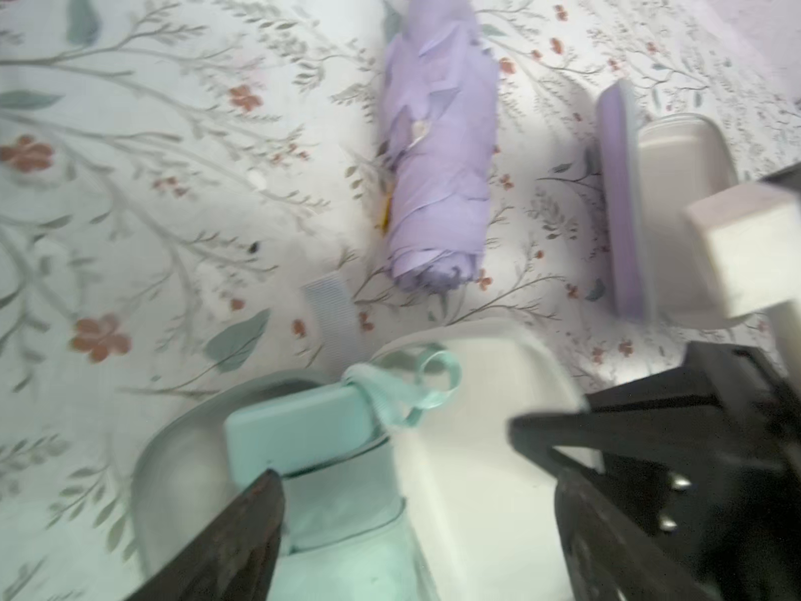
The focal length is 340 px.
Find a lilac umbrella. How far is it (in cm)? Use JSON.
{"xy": [442, 73], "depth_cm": 17.2}
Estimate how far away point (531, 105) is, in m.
0.262
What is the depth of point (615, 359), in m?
0.252
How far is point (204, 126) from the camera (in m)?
0.163
